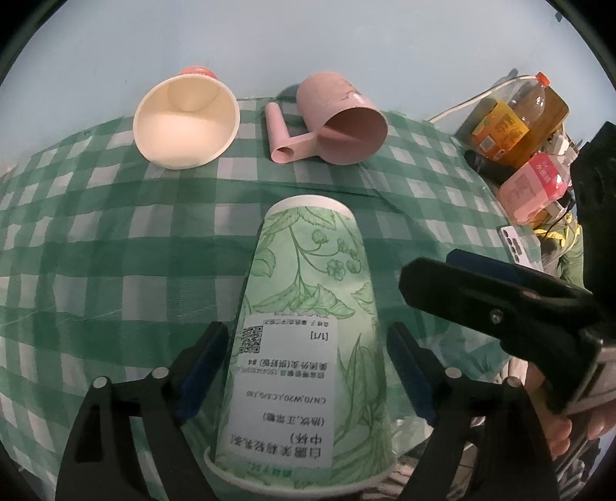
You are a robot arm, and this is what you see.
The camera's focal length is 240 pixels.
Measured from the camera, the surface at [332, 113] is 6.7 inches away.
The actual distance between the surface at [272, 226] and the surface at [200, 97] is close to 7.4 inches.
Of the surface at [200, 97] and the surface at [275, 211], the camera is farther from the surface at [200, 97].
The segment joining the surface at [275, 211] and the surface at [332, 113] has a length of 4.4 inches.
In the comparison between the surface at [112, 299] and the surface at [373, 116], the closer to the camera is the surface at [112, 299].
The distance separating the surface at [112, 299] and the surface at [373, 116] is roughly 10.6 inches.
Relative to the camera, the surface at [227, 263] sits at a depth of 6.2 inches.
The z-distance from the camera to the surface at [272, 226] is 4.6 inches.
